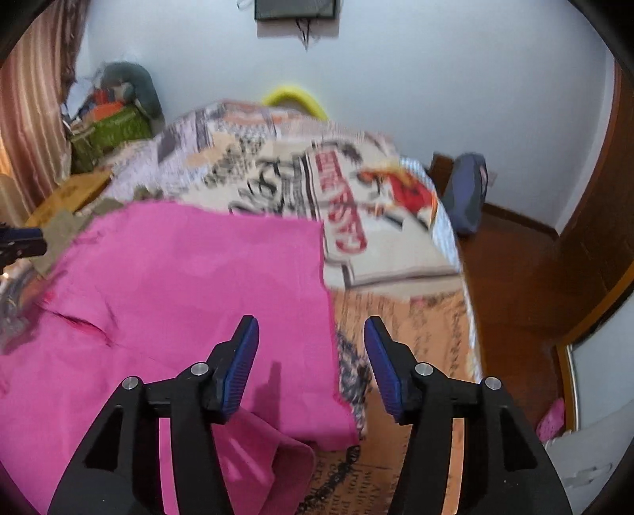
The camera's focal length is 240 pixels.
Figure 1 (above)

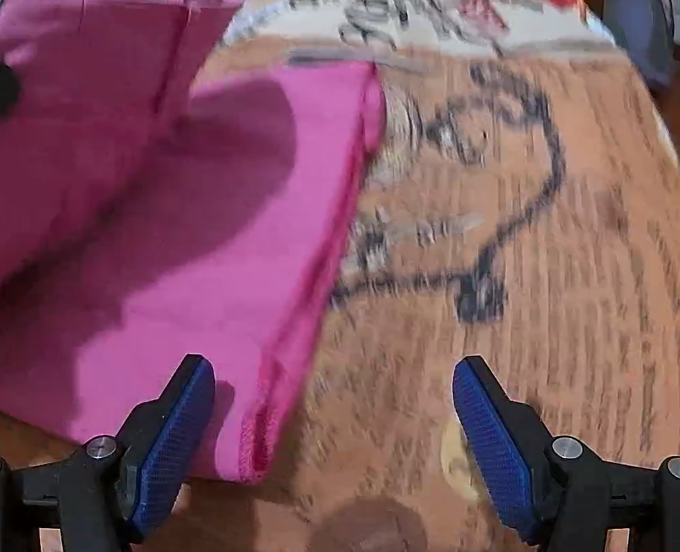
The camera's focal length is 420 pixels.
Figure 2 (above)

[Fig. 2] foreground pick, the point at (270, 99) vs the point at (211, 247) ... point at (211, 247)
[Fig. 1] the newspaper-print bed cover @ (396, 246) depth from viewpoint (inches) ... 10.4
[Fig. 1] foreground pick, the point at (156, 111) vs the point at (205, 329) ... point at (205, 329)
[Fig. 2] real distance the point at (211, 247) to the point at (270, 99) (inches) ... 4.8
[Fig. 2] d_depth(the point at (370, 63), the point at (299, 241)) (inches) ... 3.6
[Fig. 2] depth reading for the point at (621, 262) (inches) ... 7.0
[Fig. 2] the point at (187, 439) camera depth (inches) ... 3.5
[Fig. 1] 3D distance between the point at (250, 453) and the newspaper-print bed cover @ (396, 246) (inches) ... 9.6
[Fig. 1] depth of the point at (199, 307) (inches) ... 7.1
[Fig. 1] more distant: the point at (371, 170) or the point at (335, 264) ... point at (371, 170)
